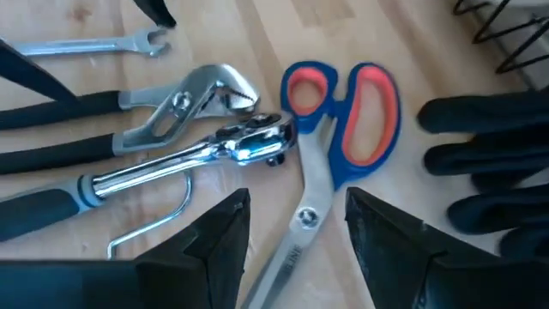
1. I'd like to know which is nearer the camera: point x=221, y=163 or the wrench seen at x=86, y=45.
Point x=221, y=163.
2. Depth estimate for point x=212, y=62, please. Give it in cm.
20.3cm.
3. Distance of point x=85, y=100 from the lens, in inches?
7.1in.
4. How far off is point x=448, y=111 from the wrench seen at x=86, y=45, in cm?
23.8cm.
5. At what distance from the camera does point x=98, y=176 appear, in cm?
15.4cm.
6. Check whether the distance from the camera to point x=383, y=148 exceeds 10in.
No.
